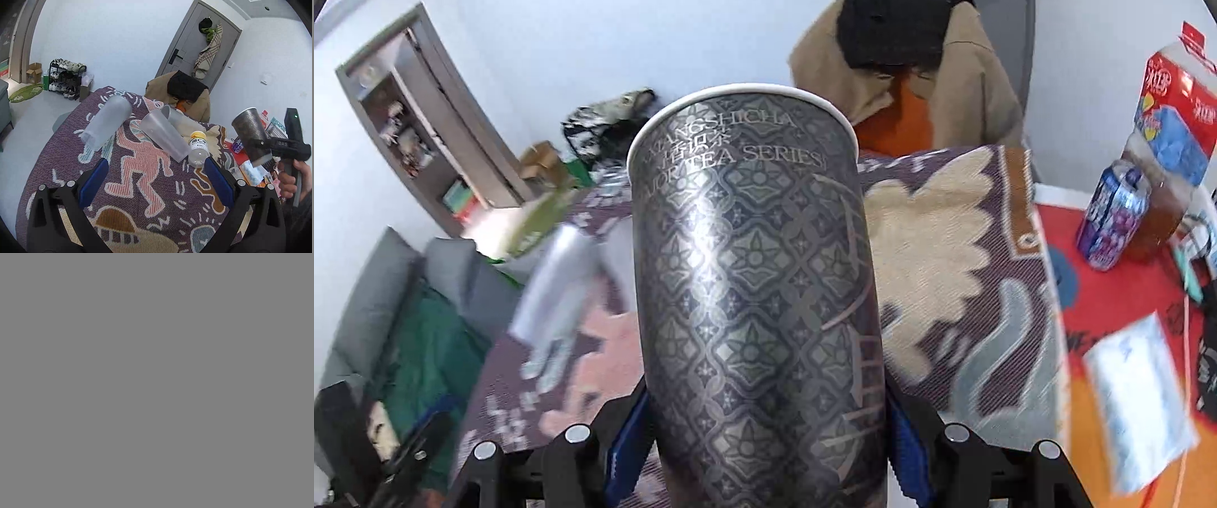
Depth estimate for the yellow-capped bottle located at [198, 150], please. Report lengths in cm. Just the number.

32.7

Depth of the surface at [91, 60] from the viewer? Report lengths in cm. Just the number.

137.8

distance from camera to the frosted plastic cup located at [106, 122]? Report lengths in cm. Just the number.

26.9

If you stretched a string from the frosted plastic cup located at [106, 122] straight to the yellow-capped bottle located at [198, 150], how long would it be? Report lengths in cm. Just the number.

25.9

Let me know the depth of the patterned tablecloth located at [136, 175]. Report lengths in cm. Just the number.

24.7

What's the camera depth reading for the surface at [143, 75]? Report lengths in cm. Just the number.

158.9

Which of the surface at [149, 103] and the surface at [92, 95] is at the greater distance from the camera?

surface at [149, 103]

